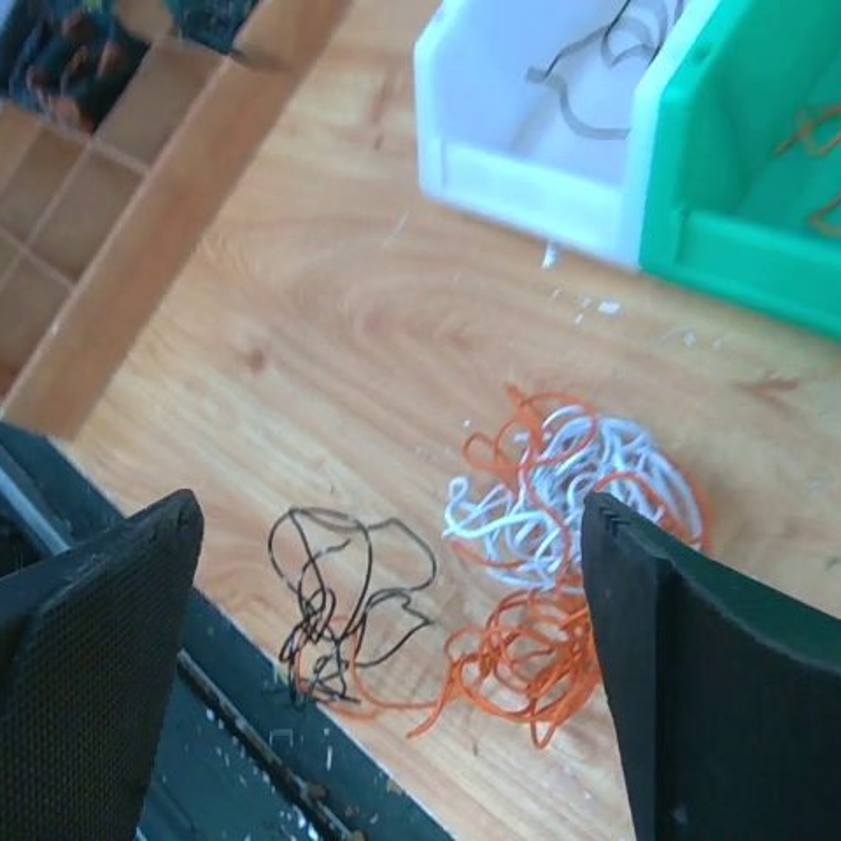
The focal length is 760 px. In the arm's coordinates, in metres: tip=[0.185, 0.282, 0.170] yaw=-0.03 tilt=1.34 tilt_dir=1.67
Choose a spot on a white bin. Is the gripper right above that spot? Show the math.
White bin: pixel (551, 179)
Where the gripper would land: (618, 629)
Offset right in the image ≈ 0.006 m (as if seen from straight overhead; perspective puts the point's pixel left of the landing spot)
Offset up in the image ≈ 0.168 m
Image right, in the arm's axes = (cos(yaw), sin(yaw)) = (cos(-0.03), sin(-0.03)) = (1.000, -0.030)
Image up, in the arm's axes = (-sin(yaw), cos(yaw)) = (0.030, 1.000)
Move = offset right × image right + offset up × image up = 0.006 × (1.000, -0.030) + 0.168 × (0.030, 1.000) = (0.011, 0.168) m
Target = tip + move = (0.185, 0.282) + (0.011, 0.168) = (0.196, 0.450) m
Length of the move = √(0.011² + 0.168²) = 0.168 m
Lined up (within 0.02 m)? 0.168 ≥ 0.02, so no
